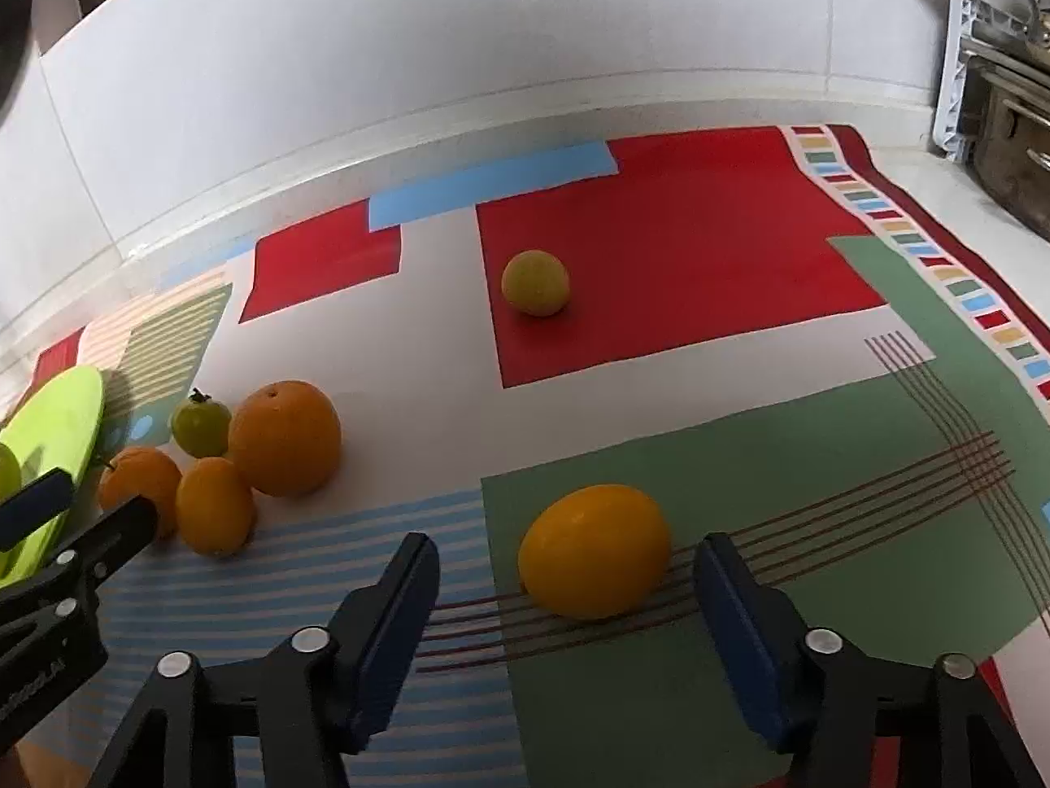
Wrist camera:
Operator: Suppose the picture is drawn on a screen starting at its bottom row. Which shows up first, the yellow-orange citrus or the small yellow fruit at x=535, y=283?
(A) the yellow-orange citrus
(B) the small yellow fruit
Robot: (A)
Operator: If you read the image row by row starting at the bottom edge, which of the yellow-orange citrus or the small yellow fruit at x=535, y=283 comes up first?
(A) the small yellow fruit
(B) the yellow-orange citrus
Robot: (B)
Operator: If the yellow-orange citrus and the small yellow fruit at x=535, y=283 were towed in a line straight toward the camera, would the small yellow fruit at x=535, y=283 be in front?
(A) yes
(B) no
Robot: (B)
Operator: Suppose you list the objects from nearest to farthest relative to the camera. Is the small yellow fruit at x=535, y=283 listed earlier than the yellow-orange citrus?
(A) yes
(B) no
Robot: (B)
